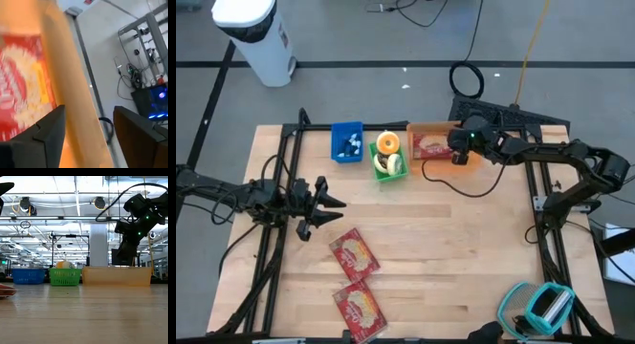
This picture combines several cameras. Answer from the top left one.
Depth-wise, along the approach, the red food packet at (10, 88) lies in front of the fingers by 7.3 cm.
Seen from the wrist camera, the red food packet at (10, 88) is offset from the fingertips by 8.8 cm left.
